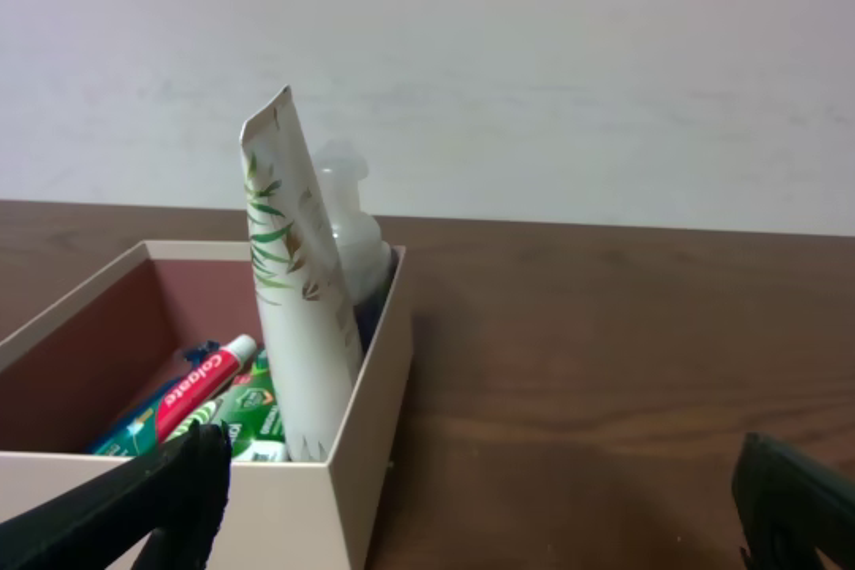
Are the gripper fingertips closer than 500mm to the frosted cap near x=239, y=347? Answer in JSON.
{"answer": true}

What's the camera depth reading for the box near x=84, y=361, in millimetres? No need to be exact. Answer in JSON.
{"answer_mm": 311}

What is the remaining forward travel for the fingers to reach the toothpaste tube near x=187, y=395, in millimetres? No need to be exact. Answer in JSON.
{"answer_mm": 199}

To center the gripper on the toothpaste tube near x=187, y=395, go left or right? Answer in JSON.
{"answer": "left"}

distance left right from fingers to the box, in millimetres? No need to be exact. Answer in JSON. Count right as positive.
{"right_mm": -243}

